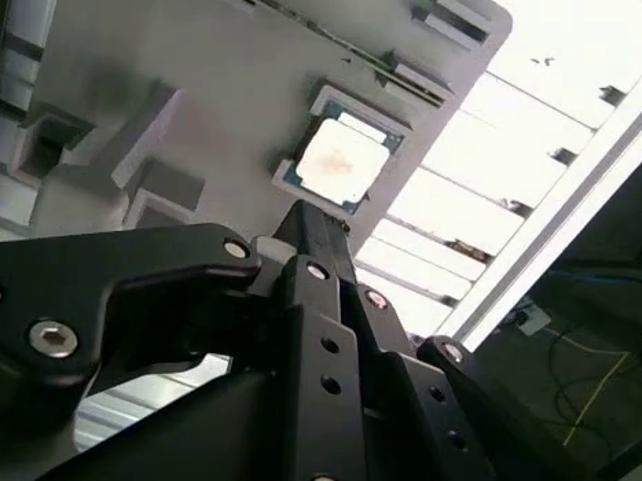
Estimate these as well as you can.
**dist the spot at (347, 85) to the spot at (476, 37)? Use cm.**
7.0 centimetres

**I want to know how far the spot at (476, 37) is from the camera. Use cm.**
27.4 centimetres

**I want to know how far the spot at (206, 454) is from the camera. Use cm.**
7.0 centimetres

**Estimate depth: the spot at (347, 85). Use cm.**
30.4 centimetres

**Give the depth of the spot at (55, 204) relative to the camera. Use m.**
0.182 metres

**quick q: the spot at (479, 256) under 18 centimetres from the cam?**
No

